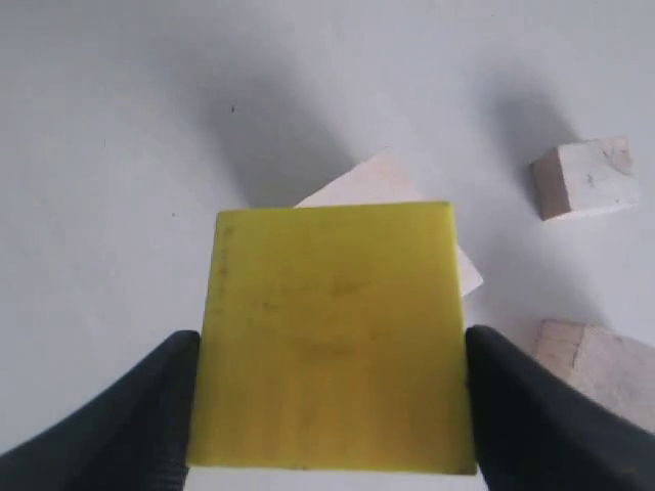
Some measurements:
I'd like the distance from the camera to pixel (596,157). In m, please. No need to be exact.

That's 0.29 metres.

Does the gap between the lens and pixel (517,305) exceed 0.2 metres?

Yes.

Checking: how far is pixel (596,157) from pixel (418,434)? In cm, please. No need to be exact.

My estimate is 25 centimetres.

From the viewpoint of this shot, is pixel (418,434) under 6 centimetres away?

No.

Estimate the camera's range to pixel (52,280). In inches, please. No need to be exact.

Around 12 inches.

